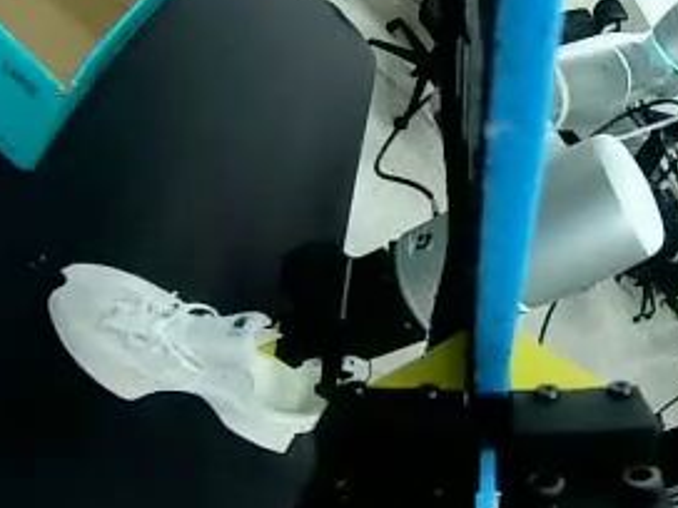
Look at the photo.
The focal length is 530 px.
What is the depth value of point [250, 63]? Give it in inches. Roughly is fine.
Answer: about 28 inches
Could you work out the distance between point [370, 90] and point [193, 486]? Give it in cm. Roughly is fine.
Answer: about 72 centimeters
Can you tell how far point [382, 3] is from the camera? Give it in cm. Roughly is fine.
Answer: about 268 centimeters
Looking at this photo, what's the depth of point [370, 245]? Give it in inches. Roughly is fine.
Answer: about 78 inches
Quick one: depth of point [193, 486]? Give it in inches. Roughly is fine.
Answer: about 19 inches
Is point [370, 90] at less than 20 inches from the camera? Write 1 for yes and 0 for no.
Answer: 0
